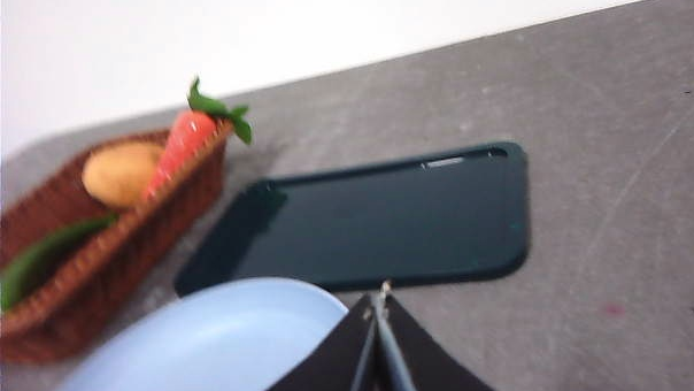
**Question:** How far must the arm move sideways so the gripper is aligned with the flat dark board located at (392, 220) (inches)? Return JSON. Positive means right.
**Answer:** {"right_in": 0.5}

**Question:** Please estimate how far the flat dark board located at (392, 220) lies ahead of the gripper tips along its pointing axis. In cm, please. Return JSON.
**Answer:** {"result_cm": 24.9}

